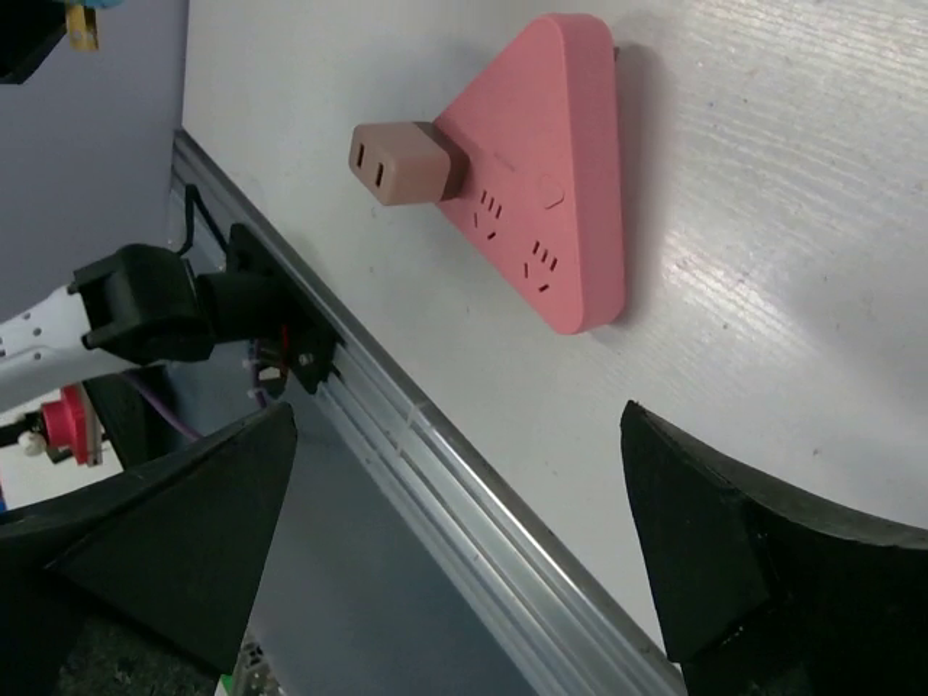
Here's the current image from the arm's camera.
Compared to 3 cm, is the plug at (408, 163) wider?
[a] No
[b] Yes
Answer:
b
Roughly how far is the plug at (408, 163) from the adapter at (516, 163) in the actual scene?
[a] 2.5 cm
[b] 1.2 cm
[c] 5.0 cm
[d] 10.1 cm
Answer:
c
